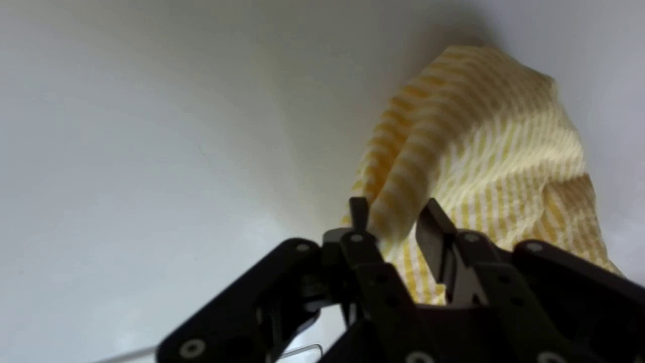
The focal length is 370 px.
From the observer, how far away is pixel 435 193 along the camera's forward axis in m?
0.161

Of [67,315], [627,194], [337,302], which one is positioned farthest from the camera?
[627,194]

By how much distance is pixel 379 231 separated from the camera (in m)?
0.138

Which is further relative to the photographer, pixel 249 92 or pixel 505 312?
pixel 249 92

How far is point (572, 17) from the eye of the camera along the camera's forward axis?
0.832 ft

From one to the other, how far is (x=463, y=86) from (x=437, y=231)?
65mm

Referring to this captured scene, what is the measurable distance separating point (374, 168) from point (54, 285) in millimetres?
179

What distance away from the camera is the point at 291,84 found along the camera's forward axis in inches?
7.95

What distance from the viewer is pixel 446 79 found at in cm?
16.7

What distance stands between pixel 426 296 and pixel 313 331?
0.109 metres

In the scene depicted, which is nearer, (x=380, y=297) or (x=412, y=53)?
(x=380, y=297)

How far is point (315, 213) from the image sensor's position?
237 mm

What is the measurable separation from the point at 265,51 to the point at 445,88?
9.3 centimetres

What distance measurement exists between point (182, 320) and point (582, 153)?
276 mm

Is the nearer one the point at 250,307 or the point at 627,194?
the point at 250,307

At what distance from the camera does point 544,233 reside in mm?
225

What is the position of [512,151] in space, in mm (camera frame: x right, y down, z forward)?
(90, -15, 179)

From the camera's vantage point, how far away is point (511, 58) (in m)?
0.189

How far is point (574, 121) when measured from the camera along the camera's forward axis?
29.1 centimetres

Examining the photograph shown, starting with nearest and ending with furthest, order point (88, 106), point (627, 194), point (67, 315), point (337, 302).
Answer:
point (337, 302)
point (88, 106)
point (67, 315)
point (627, 194)

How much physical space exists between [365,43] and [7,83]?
0.559 feet

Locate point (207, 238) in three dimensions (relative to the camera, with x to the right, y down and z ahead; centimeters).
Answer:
(-6.9, 3.3, 21.7)

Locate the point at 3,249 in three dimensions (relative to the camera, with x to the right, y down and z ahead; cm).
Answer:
(-15.8, 3.2, 18.2)
